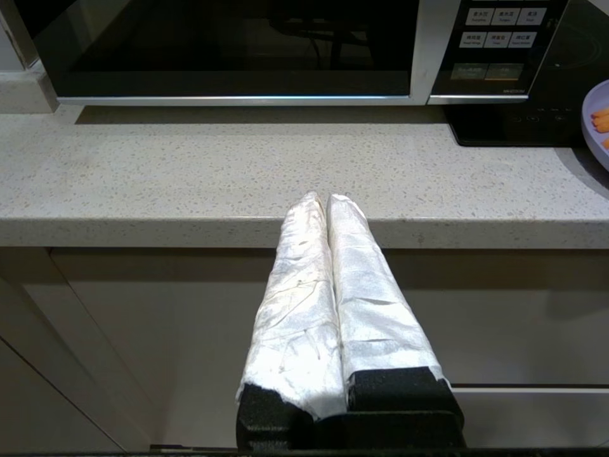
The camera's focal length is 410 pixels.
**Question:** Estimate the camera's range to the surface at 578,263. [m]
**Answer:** 0.419 meters

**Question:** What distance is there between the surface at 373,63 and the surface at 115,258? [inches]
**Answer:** 12.8 inches

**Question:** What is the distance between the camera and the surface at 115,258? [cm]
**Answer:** 41.7 centimeters

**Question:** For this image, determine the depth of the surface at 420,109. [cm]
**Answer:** 47.2 centimeters

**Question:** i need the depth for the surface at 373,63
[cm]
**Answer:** 41.4 centimeters

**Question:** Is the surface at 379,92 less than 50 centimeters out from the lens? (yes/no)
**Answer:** yes

